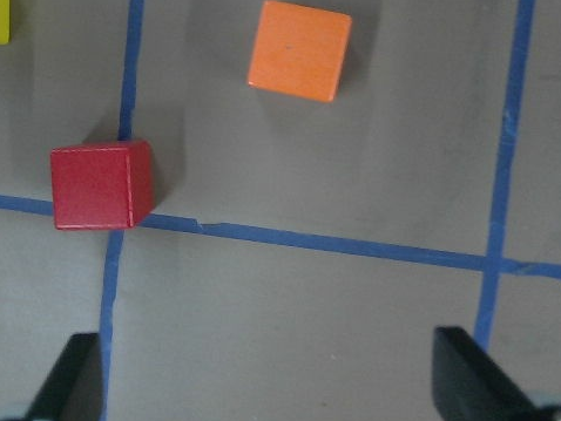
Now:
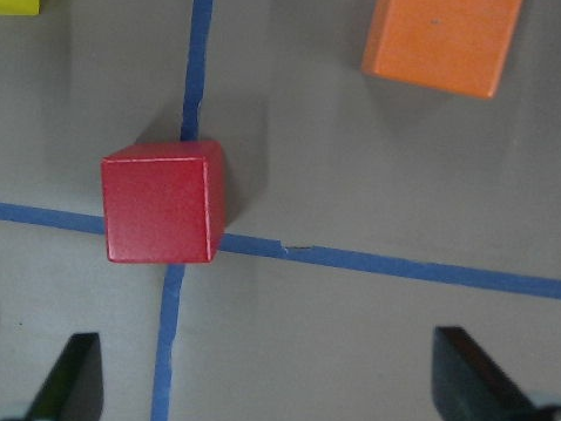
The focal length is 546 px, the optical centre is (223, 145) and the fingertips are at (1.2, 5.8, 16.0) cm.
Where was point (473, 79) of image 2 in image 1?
[317, 88]
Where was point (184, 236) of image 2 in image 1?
[112, 208]
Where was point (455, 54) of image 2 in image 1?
[303, 70]
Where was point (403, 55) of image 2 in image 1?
[267, 71]
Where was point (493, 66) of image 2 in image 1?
[331, 78]
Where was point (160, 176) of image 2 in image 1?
[94, 162]
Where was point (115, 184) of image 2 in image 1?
[60, 169]
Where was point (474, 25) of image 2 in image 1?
[316, 49]
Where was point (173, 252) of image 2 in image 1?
[104, 221]
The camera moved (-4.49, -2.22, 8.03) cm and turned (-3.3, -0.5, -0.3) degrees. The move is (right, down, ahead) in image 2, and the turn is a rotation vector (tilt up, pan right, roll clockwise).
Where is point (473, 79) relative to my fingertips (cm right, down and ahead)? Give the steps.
In image 1: (317, 88)
Lens distortion: small
Corrected for the turn = (317, 88) rotated by (3.3, 0.5, 0.3) degrees = (323, 56)
Disparity in x = 323 - 473 = -150 px
Pixels from centre = 323 - 223 = 100 px
Depth = (focal length * move right - pixels from centre * move ahead) / disparity = (546 * (-4.49) - 100 * 8.03) / (-150) = (-2451.54 - 803) / (-150) = -3254.54 / (-150) = 21.7 cm
Right of the camera = (x - centre x) * depth / focal length = (473 - 223) * 21.7 / 546 = 9.9 cm
Down from the camera = (y - centre y) * depth / focal length = (79 - 145) * 21.7 / 546 = -2.6 cm
From the fingertips = (right, down, depth) - fingertips = (9.9, -2.6, 21.7) - (1.2, 5.8, 16.0) = (8.7, -8.4, 5.7) cm
Between the fingers? no
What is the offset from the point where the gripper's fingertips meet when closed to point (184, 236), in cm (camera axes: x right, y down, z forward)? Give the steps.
In image 1: (112, 208)
Lens distortion: small
Corrected for the turn = (112, 208) rotated by (3.3, 0.5, 0.3) degrees = (117, 176)
Disparity in x = 117 - 184 = -67 px
Pixels from centre = 117 - 223 = -106 px
Depth = (focal length * move right - pixels from centre * move ahead) / disparity = (546 * (-4.49) - (-106) * 8.03) / (-67) = (-2451.54 - (-851.18)) / (-67) = -1600.36 / (-67) = 23.9 cm
Right of the camera = (x - centre x) * depth / focal length = (184 - 223) * 23.9 / 546 = -1.7 cm
Down from the camera = (y - centre y) * depth / focal length = (236 - 145) * 23.9 / 546 = 4.0 cm
From the fingertips = (right, down, depth) - fingertips = (-1.7, 4.0, 23.9) - (1.2, 5.8, 16.0) = (-2.9, -1.8, 7.9) cm
Between the fingers? no
